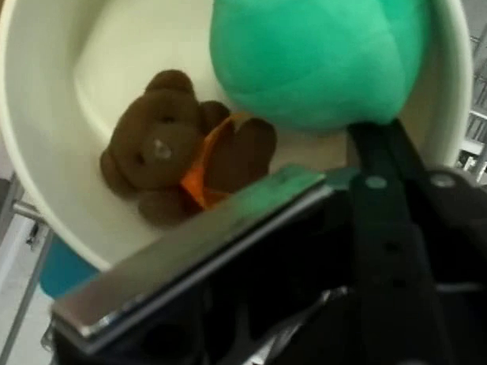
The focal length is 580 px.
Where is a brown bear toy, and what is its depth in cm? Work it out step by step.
Location: (179, 139)
Opposite edges: (149, 220), (219, 102)
Size in the image = √((219 - 149)² + (220 - 102)²) = 137 px
Physical size ≈ 4.2 cm
Distance = focal length × physical size / size in the image = 580 × 4.2 / 137 = 17.8 cm
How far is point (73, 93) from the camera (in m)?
0.178
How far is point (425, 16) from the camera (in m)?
0.156
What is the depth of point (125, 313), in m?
0.088
